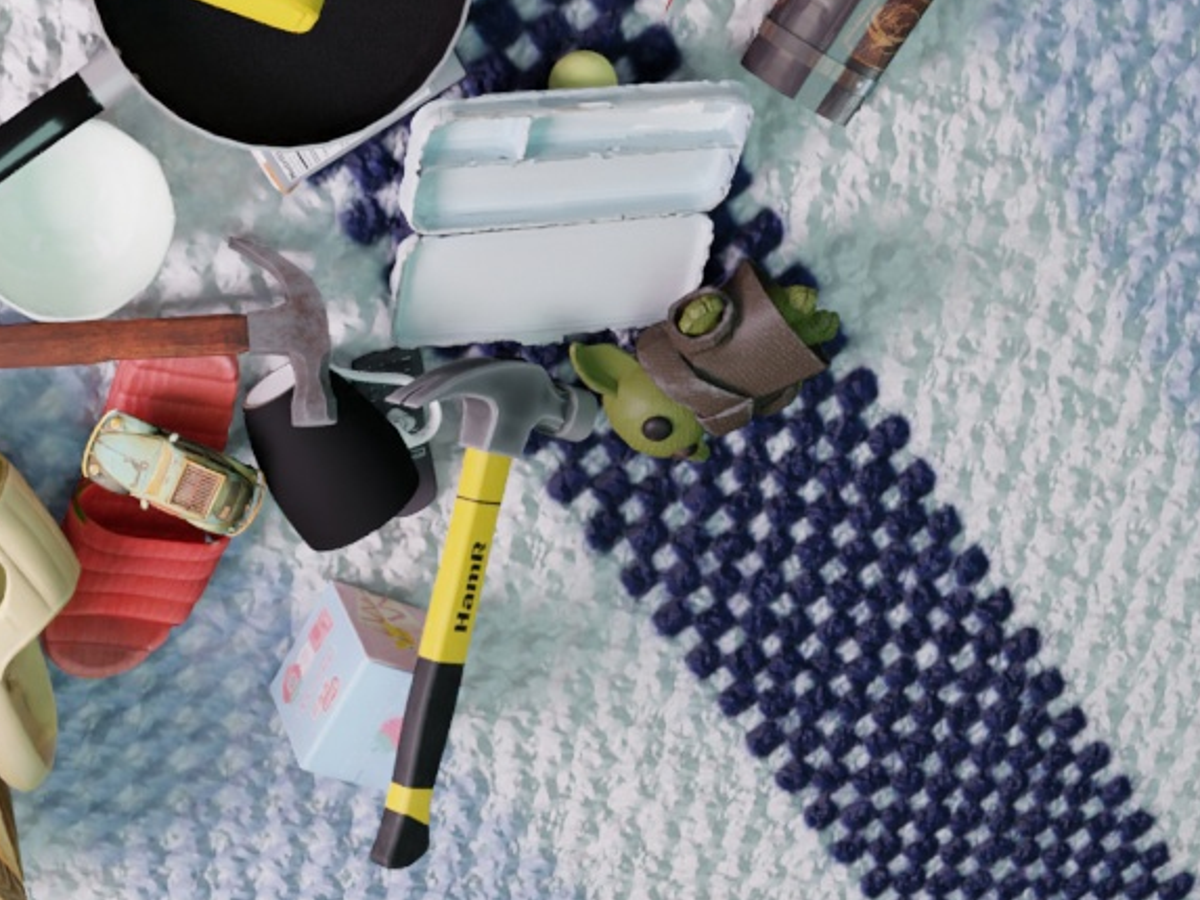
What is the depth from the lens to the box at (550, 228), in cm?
115.2
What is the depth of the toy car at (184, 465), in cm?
112.6
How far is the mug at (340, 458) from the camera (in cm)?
117.4
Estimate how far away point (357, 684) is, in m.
1.221
